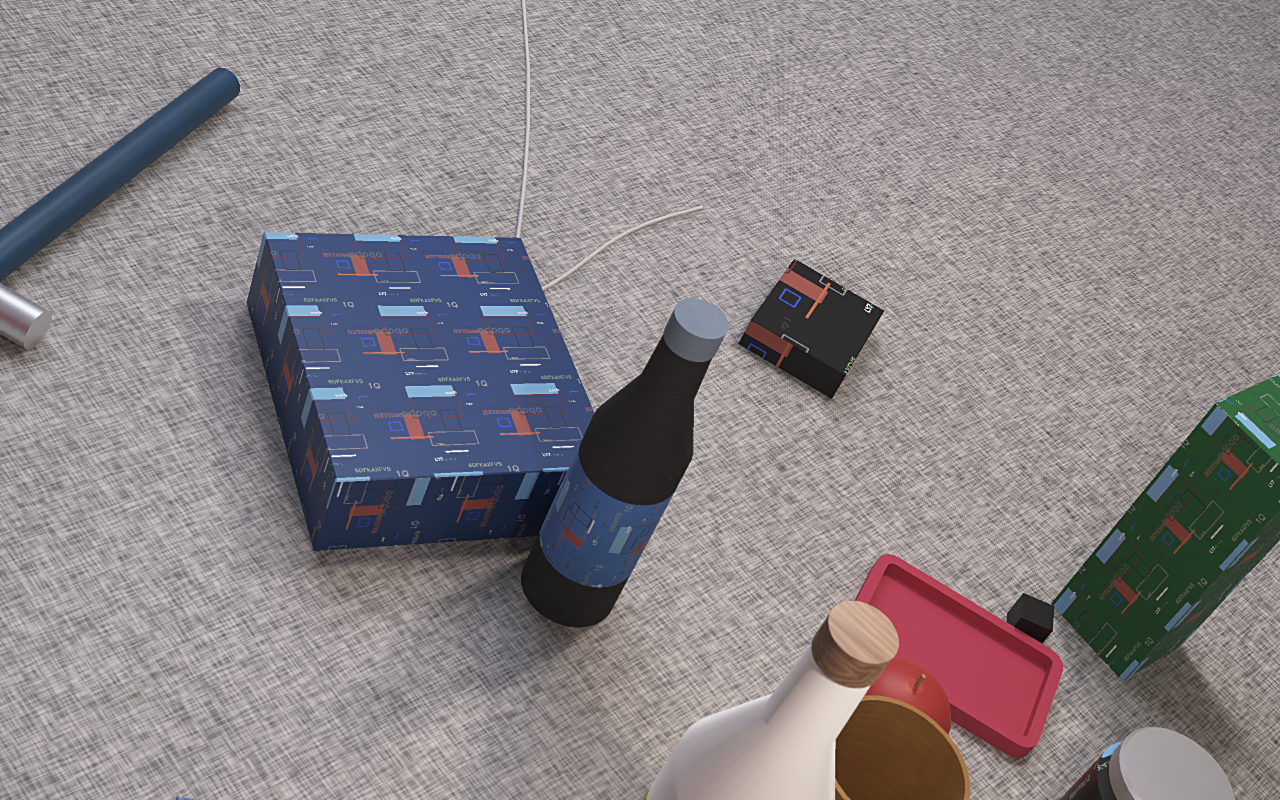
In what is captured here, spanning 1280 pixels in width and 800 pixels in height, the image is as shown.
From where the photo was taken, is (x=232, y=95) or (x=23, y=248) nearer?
(x=23, y=248)

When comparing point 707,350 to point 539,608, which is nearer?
point 707,350

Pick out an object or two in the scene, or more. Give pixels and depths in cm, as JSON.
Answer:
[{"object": "cube", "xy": [1032, 617], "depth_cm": 111.0}]

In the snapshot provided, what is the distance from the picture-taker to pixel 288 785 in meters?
0.871

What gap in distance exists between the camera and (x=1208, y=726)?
1.129 m

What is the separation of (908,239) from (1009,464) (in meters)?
0.248

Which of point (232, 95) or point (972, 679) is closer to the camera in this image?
point (972, 679)

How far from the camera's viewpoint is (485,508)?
100.5 cm

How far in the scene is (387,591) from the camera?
0.978 m

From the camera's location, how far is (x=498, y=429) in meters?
1.007

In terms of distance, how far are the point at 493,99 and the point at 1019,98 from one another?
22.57 inches

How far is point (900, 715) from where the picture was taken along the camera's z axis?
920 millimetres

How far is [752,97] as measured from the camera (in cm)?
148.5

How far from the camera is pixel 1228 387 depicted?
141.9 cm

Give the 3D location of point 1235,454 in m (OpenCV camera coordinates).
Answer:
(0.361, 0.033, 1.023)

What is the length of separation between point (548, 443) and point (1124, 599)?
40.1 cm

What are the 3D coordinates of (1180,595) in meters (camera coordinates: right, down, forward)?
(0.345, 0.125, 1.078)

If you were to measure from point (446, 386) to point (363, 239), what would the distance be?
0.131m
